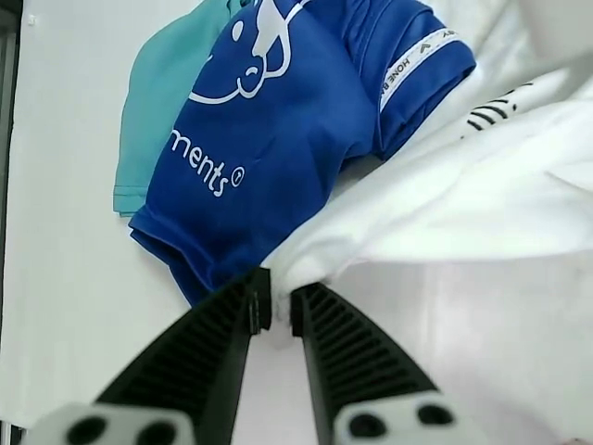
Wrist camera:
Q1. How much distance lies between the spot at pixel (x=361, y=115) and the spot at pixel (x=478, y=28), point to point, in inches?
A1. Close to 3.4in.

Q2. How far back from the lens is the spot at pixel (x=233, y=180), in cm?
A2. Looks like 24.3cm.

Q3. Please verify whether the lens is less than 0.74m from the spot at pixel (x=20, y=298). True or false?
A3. true

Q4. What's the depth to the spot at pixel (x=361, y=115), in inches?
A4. Maybe 8.0in.

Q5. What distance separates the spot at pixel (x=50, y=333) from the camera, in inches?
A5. I'd say 15.0in.

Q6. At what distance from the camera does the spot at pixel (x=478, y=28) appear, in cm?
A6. 22.6cm from the camera.

